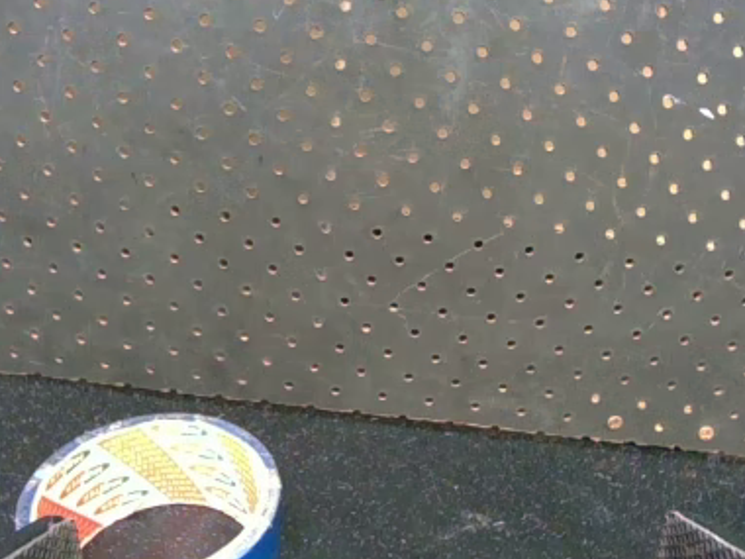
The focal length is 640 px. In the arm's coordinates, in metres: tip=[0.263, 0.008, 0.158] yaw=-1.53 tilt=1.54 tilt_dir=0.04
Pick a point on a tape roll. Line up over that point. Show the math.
Tape roll: pixel (155, 508)
Where the gripper would land: below the picture
Error right in the picture ≈ -0.085 m
Error up in the picture ≈ 0.136 m
Picture right, in the arm's axes = (cos(yaw), sin(yaw)) = (cos(-1.53), sin(-1.53)) = (0.041, -0.999)
Picture up, in the arm's axes = (-sin(yaw), cos(yaw)) = (0.999, 0.041)
Move = error right × picture right + error up × picture up = -0.085 × (0.041, -0.999) + 0.136 × (0.999, 0.041) = (0.132, 0.090) m
New position = tip + move = (0.263, 0.008) + (0.132, 0.090) = (0.395, 0.098) m
Length of the move = √(0.132² + 0.090²) = 0.160 m
Lined up before moving (within 0.02 m)? 0.160 ≥ 0.02, so no
